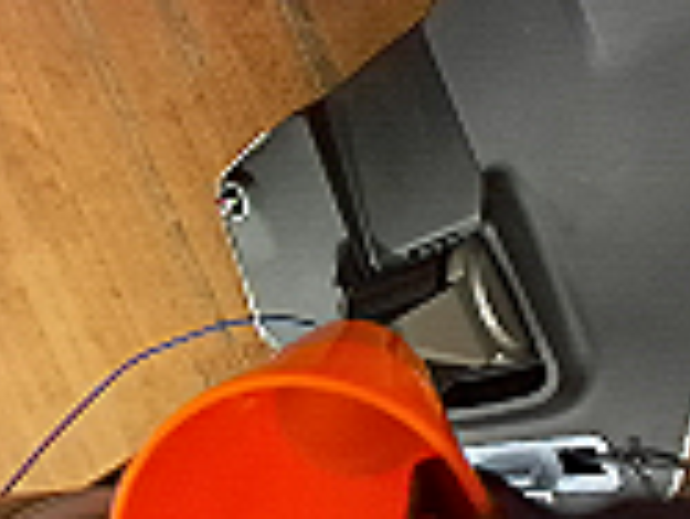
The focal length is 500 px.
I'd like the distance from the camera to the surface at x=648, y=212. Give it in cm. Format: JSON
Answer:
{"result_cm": 41.0}
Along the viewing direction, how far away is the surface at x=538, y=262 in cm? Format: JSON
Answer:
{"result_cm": 46.4}
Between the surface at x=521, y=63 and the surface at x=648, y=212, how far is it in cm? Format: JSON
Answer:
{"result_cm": 17.7}
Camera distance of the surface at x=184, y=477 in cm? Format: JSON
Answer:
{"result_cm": 13.2}
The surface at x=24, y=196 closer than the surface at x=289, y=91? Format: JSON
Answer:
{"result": false}
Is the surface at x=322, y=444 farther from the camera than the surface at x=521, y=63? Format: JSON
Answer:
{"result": false}
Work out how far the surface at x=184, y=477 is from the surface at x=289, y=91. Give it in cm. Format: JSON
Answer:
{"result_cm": 92.5}
